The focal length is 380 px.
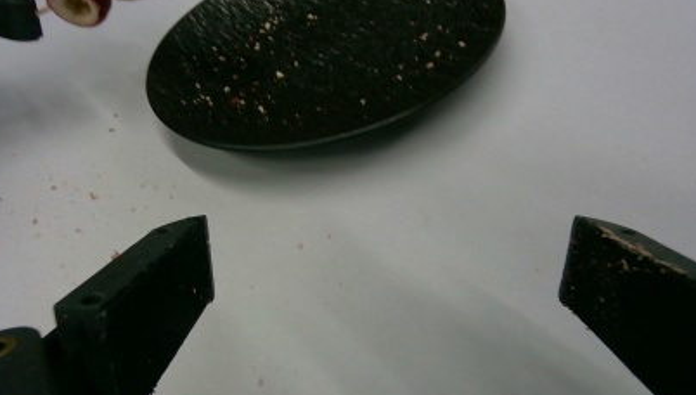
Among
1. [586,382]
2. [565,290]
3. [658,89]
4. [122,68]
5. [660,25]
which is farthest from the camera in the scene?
[122,68]

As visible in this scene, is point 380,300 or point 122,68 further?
point 122,68

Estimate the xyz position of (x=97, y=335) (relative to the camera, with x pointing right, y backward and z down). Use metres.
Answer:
(-0.037, -0.055, 0.020)

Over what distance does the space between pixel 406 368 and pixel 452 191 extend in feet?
0.240

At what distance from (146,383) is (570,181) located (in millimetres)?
156

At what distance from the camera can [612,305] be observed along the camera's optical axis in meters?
0.075

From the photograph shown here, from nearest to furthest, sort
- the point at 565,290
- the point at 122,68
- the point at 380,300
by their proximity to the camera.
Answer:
the point at 565,290 < the point at 380,300 < the point at 122,68

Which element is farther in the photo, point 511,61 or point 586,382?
point 511,61

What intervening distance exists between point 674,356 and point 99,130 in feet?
0.923

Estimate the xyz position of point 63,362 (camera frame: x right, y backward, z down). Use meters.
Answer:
(-0.040, -0.053, 0.023)

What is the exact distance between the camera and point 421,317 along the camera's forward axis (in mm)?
130

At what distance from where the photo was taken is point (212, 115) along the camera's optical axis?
194mm

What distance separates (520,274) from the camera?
5.20 inches

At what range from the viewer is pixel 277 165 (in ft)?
0.614

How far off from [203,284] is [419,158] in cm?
11.6

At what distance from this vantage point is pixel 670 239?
129mm

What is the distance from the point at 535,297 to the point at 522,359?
2.2 cm

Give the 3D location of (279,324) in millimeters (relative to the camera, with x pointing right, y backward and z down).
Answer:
(-25, -138, 47)

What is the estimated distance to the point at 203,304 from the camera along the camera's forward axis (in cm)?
8.4

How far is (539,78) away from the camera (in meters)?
0.189

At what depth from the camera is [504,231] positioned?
5.63 inches

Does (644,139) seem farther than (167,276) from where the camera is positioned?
Yes

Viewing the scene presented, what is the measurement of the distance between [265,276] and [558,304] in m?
0.107
